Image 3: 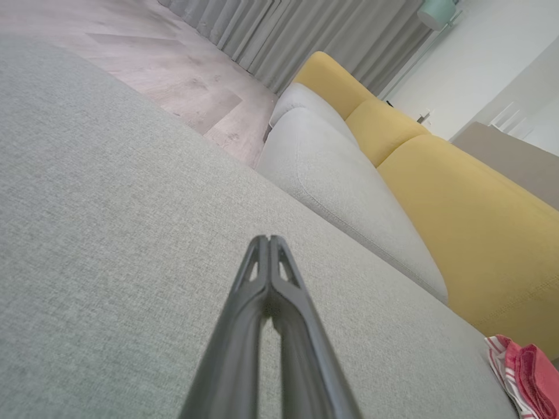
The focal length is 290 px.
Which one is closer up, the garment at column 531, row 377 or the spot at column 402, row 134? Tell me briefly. the garment at column 531, row 377
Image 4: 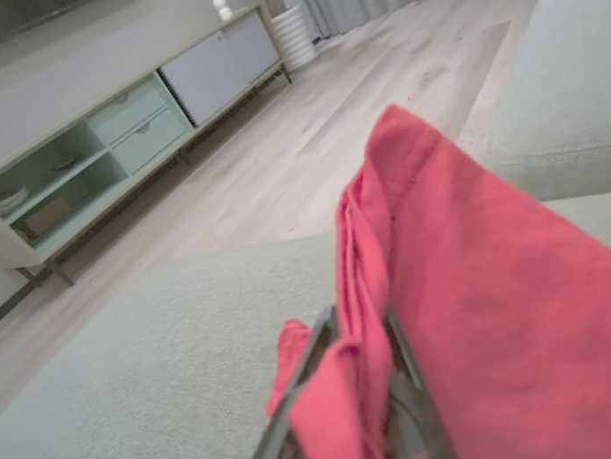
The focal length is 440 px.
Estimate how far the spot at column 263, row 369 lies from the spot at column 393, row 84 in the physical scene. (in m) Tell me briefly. 1.90 meters
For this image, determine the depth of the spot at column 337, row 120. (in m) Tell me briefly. 1.95 meters.
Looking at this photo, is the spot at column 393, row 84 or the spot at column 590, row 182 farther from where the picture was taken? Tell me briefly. the spot at column 393, row 84
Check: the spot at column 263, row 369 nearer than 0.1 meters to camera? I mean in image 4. no
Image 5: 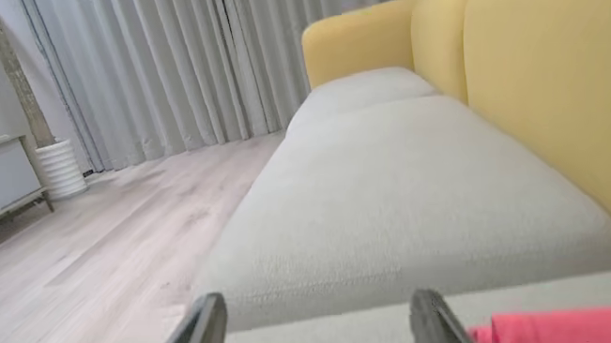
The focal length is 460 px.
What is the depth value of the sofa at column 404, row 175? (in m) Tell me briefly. I'd estimate 0.72 meters.
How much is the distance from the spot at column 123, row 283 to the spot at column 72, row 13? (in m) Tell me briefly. 2.81 meters or so.
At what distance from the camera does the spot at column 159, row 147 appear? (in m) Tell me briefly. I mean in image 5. Its depth is about 3.88 meters.
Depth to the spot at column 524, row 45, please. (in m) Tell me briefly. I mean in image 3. Estimated at 1.70 meters.
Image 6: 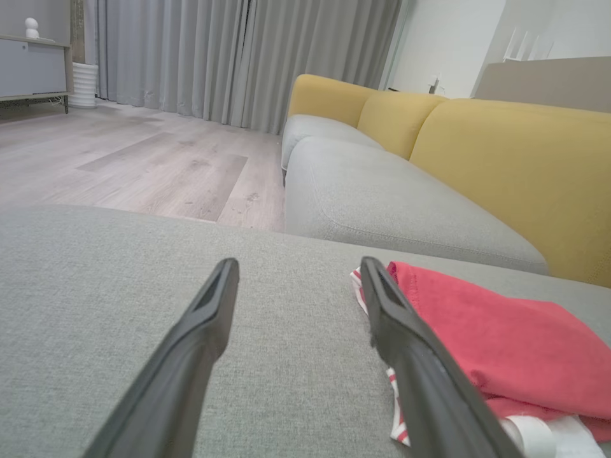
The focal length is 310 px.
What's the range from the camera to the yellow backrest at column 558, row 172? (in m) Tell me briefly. Roughly 0.78 meters.
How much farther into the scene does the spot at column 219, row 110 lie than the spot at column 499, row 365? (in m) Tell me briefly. The spot at column 219, row 110 is 3.22 meters farther back.
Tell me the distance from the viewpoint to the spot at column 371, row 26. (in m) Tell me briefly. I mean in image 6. That's 3.23 meters.
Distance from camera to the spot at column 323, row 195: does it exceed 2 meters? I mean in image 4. no
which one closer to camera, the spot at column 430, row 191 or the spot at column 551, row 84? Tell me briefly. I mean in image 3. The spot at column 430, row 191, by the look of it.
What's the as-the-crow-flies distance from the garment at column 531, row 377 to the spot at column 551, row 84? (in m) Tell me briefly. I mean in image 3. Approximately 1.94 meters.
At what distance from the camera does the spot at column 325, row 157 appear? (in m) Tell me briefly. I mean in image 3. Approximately 0.84 meters.
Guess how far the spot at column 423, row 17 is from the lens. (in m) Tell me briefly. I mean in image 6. It's about 2.55 meters away.
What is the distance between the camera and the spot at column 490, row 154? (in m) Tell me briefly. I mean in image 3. Looks like 1.46 meters.
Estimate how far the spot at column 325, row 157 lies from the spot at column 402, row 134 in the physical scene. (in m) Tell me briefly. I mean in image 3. Roughly 1.04 meters in a straight line.
